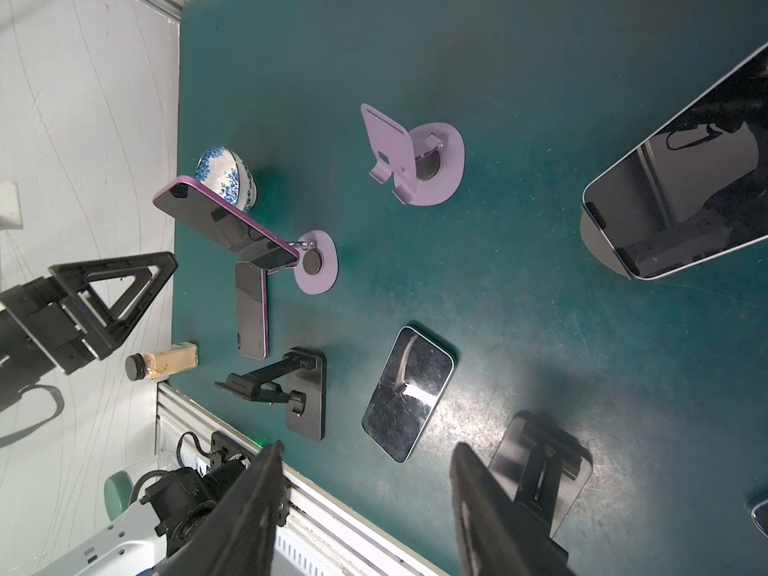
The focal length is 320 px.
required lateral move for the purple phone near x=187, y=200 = left
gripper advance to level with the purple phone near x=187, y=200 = 24.8 cm
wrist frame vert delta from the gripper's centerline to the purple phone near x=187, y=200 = up 1.3 cm
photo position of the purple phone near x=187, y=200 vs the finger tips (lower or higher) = higher
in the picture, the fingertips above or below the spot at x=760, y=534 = above
